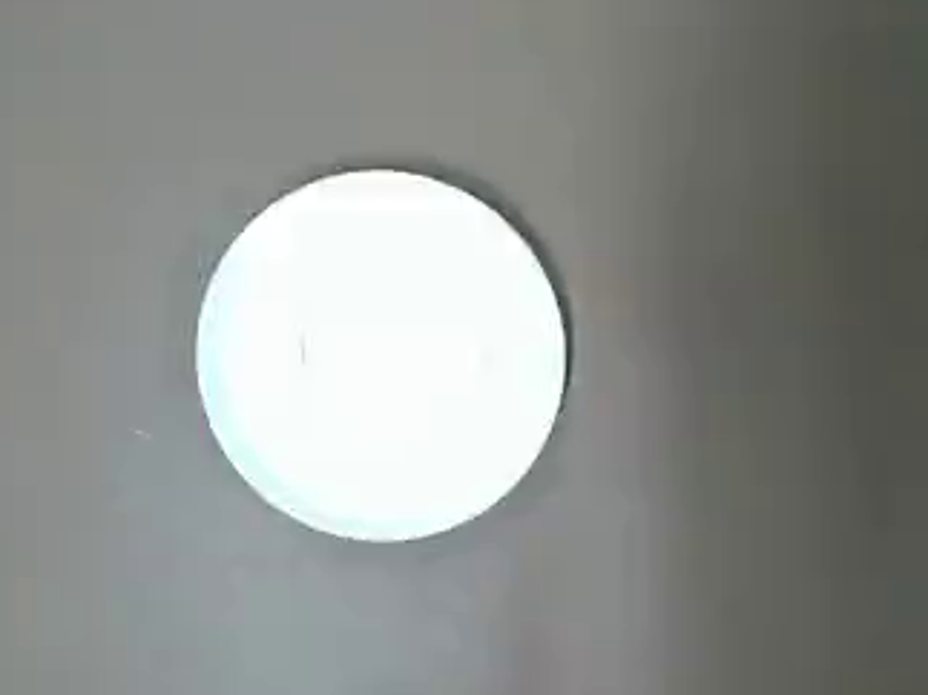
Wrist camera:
- breadth of the white disc: 18.8 cm
